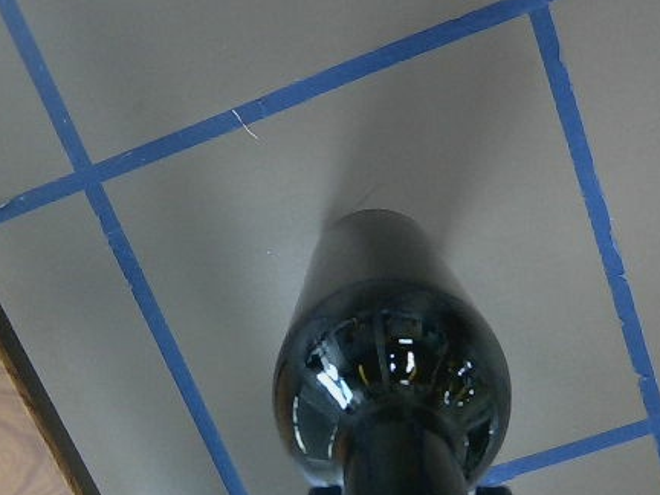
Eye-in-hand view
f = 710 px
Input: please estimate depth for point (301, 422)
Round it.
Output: 20 cm
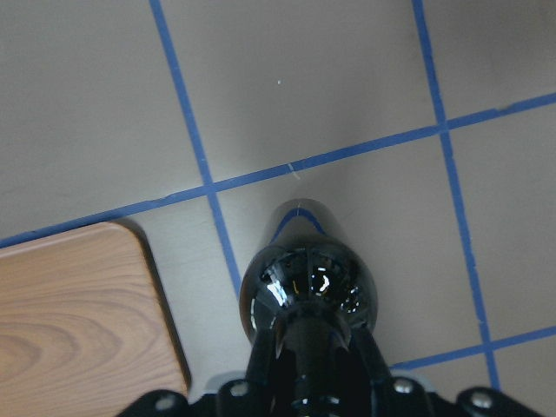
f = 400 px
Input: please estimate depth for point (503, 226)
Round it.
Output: 41 cm
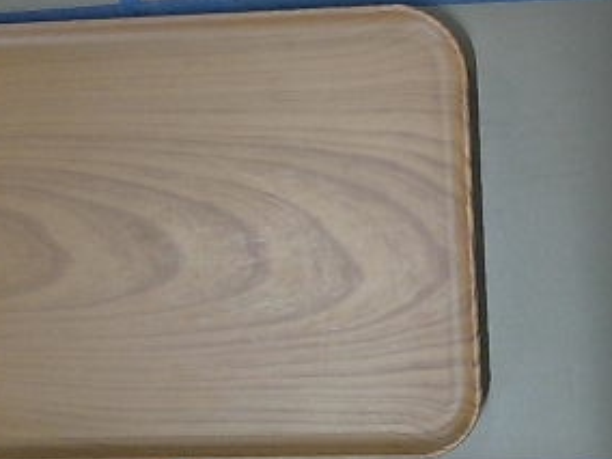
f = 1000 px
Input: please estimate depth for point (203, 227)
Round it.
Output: 51 cm
